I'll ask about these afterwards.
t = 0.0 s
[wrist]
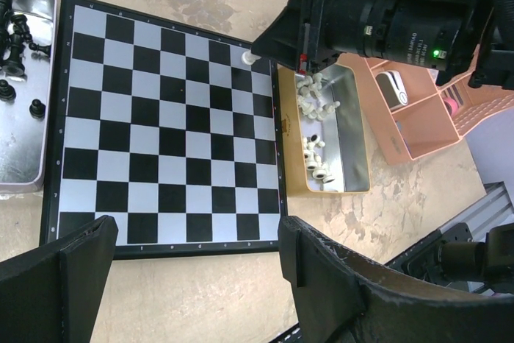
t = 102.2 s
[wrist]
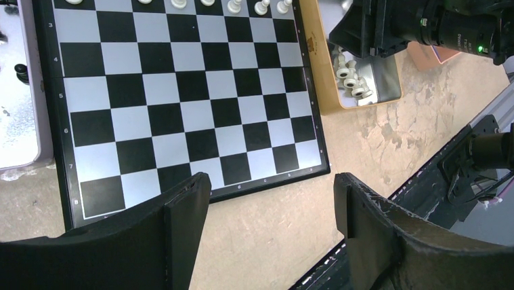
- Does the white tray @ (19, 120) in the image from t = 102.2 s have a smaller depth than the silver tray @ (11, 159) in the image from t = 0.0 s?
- Yep.
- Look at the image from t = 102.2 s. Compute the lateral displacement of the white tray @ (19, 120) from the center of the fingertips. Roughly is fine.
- 23 centimetres to the left.
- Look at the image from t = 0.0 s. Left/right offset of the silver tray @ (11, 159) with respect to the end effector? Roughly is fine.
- 19 centimetres to the left.
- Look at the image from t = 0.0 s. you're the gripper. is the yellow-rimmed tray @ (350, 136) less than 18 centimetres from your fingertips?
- Nope.
